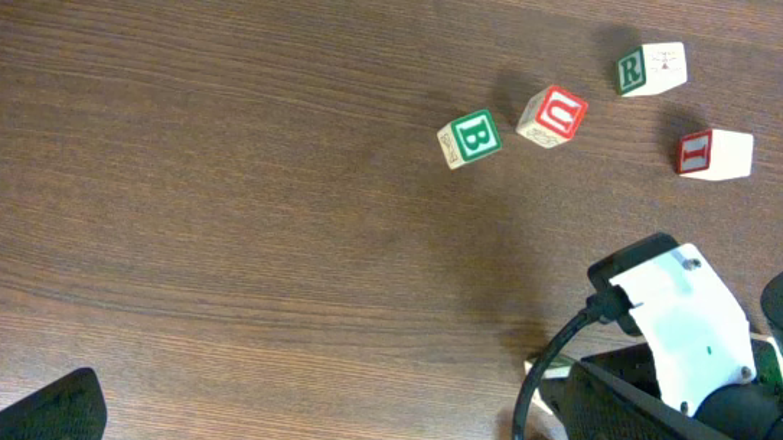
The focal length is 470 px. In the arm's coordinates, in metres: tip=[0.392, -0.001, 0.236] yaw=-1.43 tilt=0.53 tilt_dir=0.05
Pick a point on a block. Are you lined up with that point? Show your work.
Block: at (651, 67)
Spot straight below the gripper: (317, 296)
Offset right in the picture ≈ 0.234 m
Offset up in the picture ≈ 0.165 m
Picture right, in the arm's axes = (cos(yaw), sin(yaw)) = (cos(-1.43), sin(-1.43)) = (0.140, -0.990)
Picture up, in the arm's axes = (-sin(yaw), cos(yaw)) = (0.990, 0.140)
Move = offset right × picture right + offset up × picture up = 0.234 × (0.140, -0.990) + 0.165 × (0.990, 0.140) = (0.196, -0.209) m
Goal = tip + move = (0.392, -0.001) + (0.196, -0.209) = (0.588, -0.210) m
Length of the move = √(0.196² + (-0.209)²) = 0.287 m
Lined up (within 0.02 m)? 0.287 ≥ 0.02, so no
